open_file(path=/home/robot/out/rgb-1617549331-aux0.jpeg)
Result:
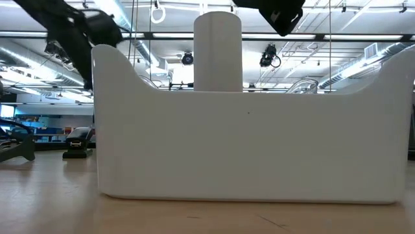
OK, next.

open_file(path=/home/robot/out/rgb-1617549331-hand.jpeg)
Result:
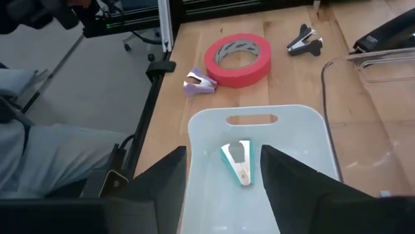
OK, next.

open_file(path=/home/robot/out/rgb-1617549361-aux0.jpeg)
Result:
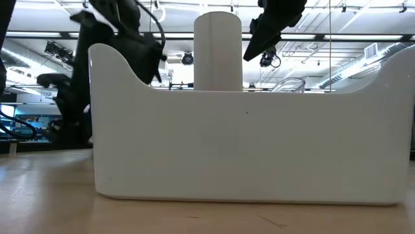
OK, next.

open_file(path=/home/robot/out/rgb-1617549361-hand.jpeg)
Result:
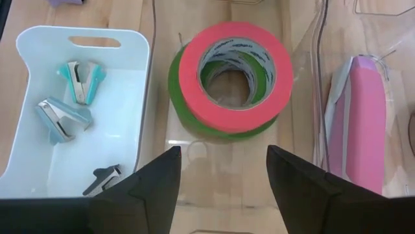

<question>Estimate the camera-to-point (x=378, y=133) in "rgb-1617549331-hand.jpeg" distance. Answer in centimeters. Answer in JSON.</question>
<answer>{"value_cm": 26.3}</answer>
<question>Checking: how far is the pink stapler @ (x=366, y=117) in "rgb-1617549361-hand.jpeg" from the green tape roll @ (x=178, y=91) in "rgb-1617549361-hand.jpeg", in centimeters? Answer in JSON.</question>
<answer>{"value_cm": 20.3}</answer>
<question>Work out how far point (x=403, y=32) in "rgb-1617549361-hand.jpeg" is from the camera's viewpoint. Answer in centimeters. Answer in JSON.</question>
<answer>{"value_cm": 33.1}</answer>
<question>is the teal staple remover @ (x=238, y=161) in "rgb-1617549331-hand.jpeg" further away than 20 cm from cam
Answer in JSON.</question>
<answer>{"value": true}</answer>
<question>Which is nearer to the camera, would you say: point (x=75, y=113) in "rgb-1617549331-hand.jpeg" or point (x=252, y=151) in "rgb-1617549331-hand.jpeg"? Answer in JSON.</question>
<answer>{"value": "point (x=252, y=151) in \"rgb-1617549331-hand.jpeg\""}</answer>
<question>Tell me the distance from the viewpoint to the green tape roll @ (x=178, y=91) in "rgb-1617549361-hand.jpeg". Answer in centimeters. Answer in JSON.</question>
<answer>{"value_cm": 23.2}</answer>
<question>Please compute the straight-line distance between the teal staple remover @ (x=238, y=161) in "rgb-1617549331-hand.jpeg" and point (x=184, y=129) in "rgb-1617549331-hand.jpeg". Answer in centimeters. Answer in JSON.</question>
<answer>{"value_cm": 10.8}</answer>
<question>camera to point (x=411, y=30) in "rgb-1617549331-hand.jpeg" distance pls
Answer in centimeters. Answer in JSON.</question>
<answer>{"value_cm": 29.8}</answer>
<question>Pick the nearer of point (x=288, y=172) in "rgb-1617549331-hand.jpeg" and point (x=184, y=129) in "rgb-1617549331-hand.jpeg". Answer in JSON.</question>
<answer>{"value": "point (x=288, y=172) in \"rgb-1617549331-hand.jpeg\""}</answer>
